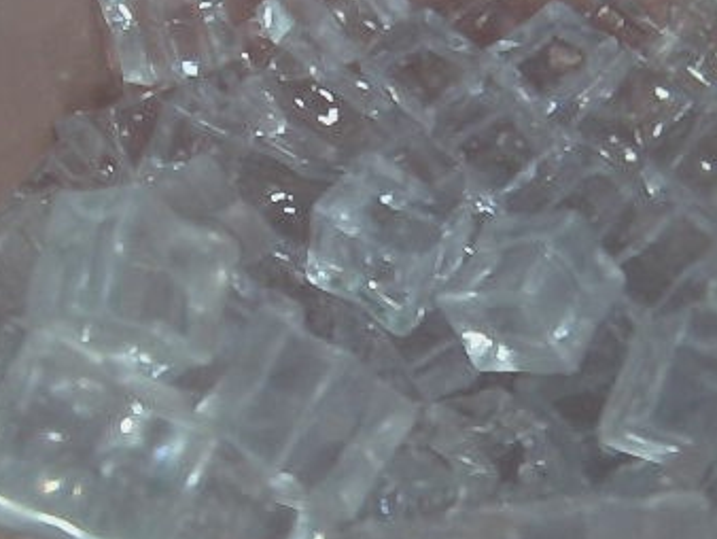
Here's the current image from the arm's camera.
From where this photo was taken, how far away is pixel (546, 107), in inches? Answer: 8.1 inches.
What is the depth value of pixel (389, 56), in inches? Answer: 8.5 inches.
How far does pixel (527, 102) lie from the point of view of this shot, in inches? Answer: 8.1 inches.
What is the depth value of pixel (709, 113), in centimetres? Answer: 19.8 centimetres.
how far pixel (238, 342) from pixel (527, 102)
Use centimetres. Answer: 8.6 centimetres.
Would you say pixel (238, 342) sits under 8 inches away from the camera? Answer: Yes.
